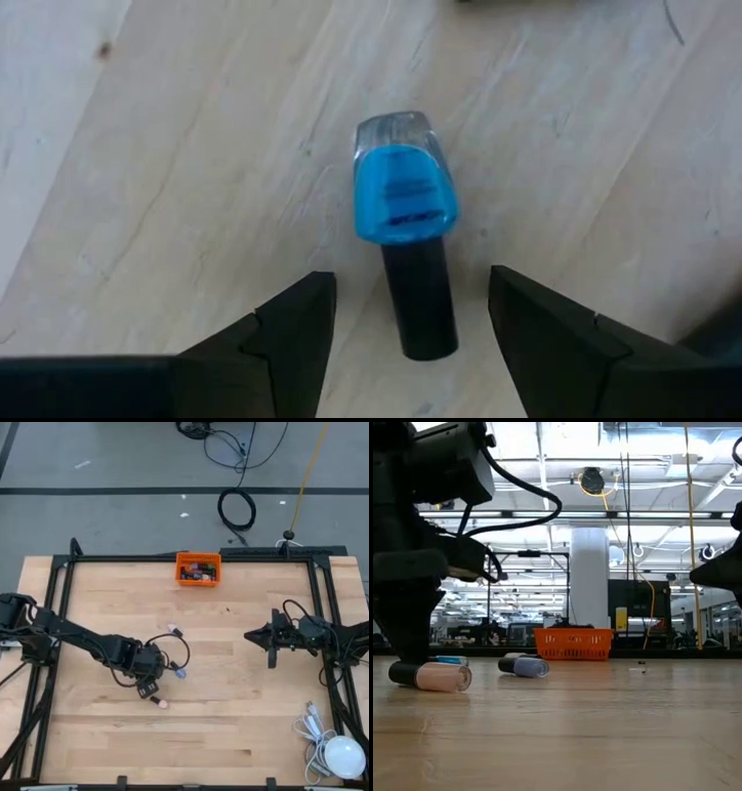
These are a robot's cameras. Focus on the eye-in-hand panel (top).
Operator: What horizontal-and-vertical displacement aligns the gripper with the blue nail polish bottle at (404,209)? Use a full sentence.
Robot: Relative to where the gripper currently aims, the blue nail polish bottle at (404,209) lies 0.3 cm left and 2.6 cm up.
